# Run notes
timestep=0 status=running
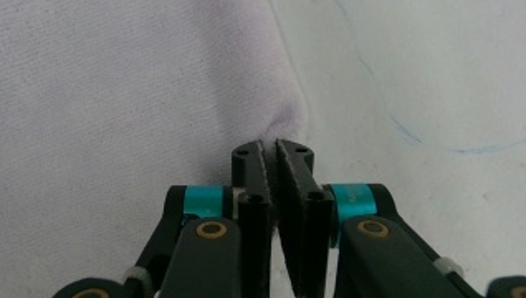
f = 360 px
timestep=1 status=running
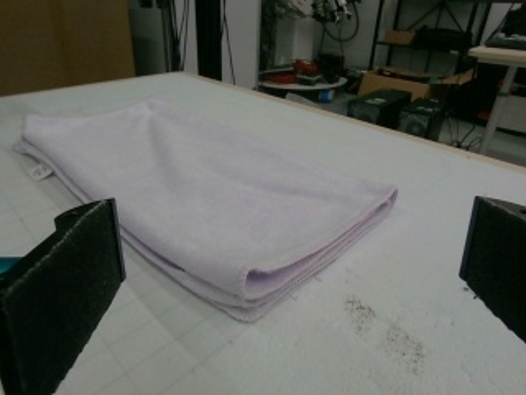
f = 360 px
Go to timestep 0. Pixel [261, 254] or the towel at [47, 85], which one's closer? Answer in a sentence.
That's pixel [261, 254].
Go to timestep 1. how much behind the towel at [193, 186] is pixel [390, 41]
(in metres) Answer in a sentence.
Depth difference is 2.632 m.
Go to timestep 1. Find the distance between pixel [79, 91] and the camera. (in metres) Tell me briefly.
0.626 m or so.
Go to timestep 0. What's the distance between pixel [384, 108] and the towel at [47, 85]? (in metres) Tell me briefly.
Straight line: 0.108 m.
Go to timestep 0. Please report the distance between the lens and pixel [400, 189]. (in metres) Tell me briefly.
Close to 0.125 m.
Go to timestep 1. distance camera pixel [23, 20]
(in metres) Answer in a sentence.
It's roughly 1.579 m from the lens.
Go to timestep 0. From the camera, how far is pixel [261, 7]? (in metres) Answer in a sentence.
That's 0.115 m.
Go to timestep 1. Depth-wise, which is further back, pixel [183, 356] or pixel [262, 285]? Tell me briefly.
Pixel [262, 285].
